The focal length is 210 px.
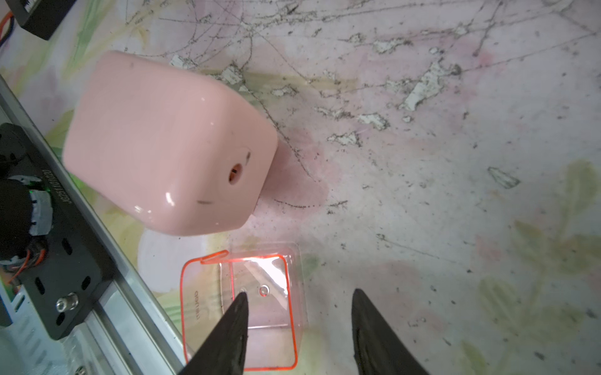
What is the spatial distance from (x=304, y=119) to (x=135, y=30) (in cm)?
18.2

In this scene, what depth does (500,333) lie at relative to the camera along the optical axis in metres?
0.10

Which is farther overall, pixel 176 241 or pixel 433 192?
pixel 176 241

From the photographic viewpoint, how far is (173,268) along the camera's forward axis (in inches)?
6.11

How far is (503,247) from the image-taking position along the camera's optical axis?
10.7 cm

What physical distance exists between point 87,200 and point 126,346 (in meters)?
0.12

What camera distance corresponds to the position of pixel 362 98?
13.2cm

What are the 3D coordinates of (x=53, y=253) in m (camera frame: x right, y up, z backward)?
(-0.199, -0.053, -0.171)

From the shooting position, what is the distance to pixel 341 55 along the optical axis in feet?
0.45

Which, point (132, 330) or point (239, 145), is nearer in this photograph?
point (239, 145)

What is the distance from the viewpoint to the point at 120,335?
16.1 centimetres

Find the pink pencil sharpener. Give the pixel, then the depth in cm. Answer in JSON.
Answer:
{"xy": [169, 142], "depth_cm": 6.7}

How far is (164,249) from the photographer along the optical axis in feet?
0.52

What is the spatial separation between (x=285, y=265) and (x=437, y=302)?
8.6 centimetres

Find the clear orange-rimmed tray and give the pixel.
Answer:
(202,308)

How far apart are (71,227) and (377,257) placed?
0.772 ft

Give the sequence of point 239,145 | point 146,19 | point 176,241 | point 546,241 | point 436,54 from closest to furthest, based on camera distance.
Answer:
1. point 239,145
2. point 546,241
3. point 436,54
4. point 176,241
5. point 146,19

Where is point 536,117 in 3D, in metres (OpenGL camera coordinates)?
(0.124, 0.032, -0.109)

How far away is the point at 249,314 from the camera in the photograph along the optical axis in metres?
0.14
